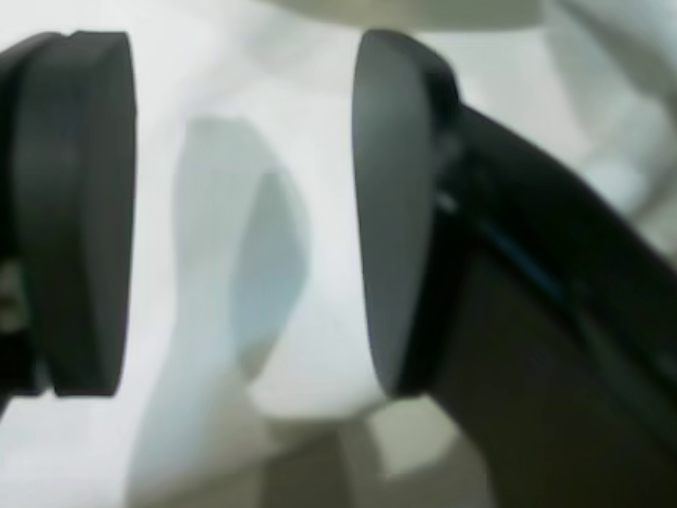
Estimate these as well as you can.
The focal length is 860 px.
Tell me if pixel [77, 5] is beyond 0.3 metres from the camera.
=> No.
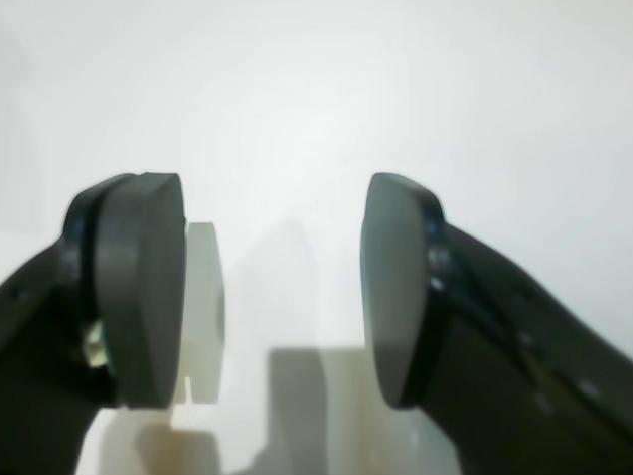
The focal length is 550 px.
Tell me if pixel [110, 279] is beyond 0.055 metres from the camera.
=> Yes.
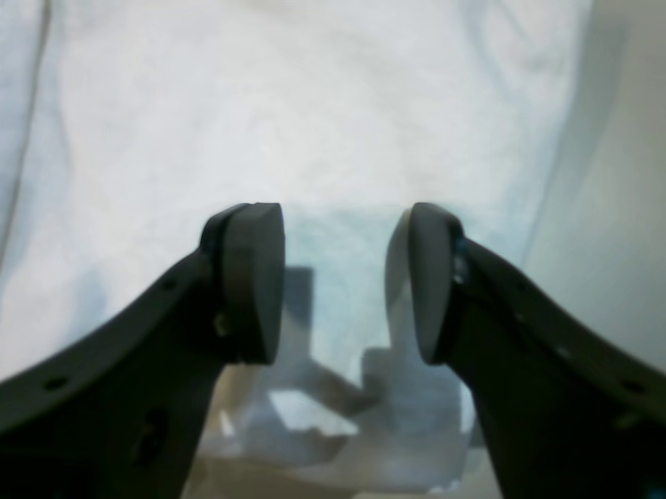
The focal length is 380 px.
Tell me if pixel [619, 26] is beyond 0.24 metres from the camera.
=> No.
